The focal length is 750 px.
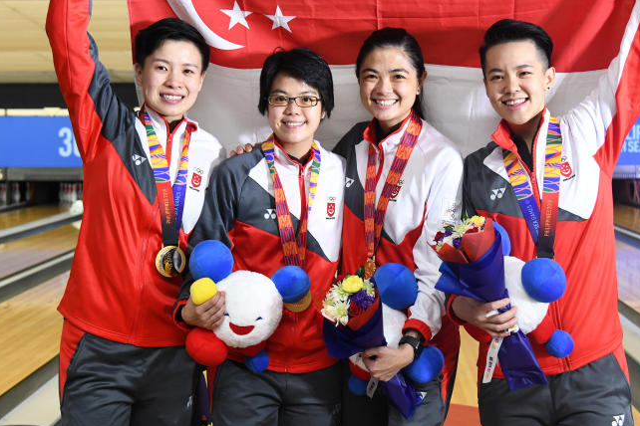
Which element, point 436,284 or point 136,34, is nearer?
point 436,284

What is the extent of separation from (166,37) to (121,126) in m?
0.26

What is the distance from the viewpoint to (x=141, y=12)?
2088 millimetres

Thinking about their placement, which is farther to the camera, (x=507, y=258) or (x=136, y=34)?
(x=136, y=34)

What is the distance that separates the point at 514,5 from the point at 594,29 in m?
0.22

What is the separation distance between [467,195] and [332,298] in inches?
16.9

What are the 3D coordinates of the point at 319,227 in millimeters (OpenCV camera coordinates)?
(-1, 34, 1816)

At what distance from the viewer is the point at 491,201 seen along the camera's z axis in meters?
1.72

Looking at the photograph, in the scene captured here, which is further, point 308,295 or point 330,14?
point 330,14

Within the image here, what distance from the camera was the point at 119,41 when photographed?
804 centimetres

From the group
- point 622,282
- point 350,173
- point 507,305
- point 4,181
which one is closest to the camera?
point 507,305

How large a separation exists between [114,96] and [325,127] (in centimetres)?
57

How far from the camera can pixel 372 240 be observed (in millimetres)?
1766

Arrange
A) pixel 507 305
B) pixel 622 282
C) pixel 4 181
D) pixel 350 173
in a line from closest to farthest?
pixel 507 305 → pixel 350 173 → pixel 622 282 → pixel 4 181

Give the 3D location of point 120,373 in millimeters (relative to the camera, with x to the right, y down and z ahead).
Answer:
(-479, 386, 1832)

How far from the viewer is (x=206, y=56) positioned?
2.00m

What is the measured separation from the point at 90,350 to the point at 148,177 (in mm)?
439

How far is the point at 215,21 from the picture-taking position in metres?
2.10

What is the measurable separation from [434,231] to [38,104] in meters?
10.5

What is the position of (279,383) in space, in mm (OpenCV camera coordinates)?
(-94, 400, 1779)

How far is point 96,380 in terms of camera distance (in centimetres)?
183

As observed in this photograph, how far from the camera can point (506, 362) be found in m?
1.63

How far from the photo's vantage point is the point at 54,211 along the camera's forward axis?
424 inches
